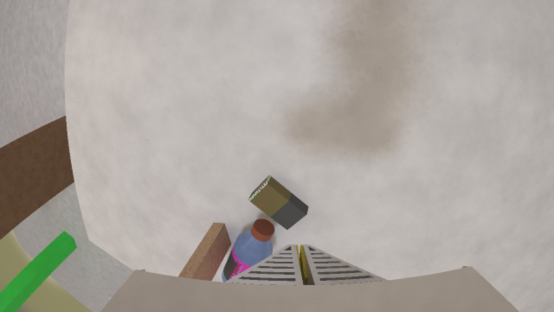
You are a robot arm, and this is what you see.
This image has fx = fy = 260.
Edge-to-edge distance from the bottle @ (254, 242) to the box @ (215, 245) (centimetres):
0.5
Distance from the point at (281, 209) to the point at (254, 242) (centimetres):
6.0
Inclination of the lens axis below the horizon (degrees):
61
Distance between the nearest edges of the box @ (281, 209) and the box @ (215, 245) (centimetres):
8.1
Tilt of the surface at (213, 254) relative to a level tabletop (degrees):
90
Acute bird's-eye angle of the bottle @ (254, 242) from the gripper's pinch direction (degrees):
69
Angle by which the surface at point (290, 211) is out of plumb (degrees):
90
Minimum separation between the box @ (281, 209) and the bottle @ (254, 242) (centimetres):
0.8
